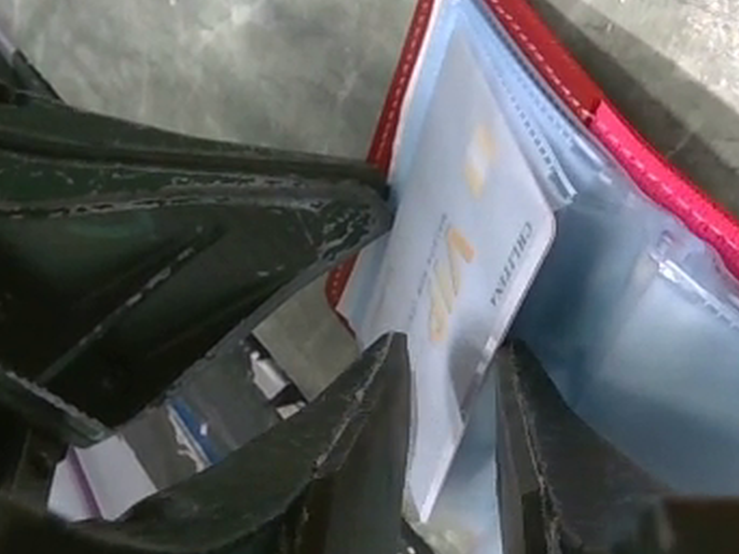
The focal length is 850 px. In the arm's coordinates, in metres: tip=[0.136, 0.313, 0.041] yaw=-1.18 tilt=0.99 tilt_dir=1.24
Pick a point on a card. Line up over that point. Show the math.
Card: at (464, 255)
Spot straight below the gripper: (477, 346)
Gap right in the picture ≈ -0.008 m
Gap up in the picture ≈ 0.014 m
Picture right, in the arm's axes = (cos(yaw), sin(yaw)) = (cos(-1.18), sin(-1.18)) = (0.381, -0.925)
Picture up, in the arm's axes = (-sin(yaw), cos(yaw)) = (0.925, 0.381)
Move = gap right × picture right + gap up × picture up = -0.008 × (0.381, -0.925) + 0.014 × (0.925, 0.381) = (0.010, 0.013) m
Target = tip + move = (0.136, 0.313) + (0.010, 0.013) = (0.146, 0.326) m
Length of the move = √(0.010² + 0.013²) = 0.016 m
Lined up to begin with (within 0.02 m)? 0.016 < 0.02, so yes
